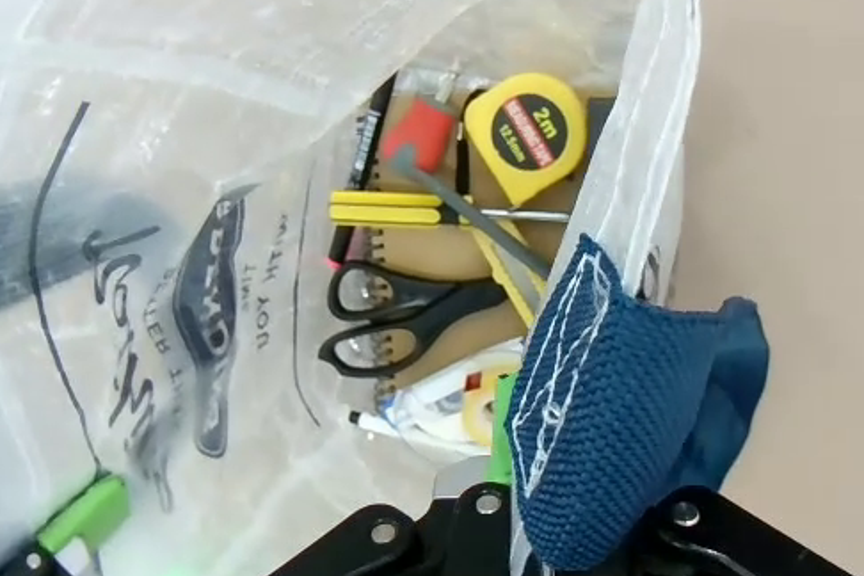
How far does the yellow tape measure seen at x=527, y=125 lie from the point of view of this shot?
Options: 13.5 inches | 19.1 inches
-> 13.5 inches
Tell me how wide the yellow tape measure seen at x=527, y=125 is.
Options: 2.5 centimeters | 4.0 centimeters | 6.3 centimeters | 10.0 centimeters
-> 6.3 centimeters
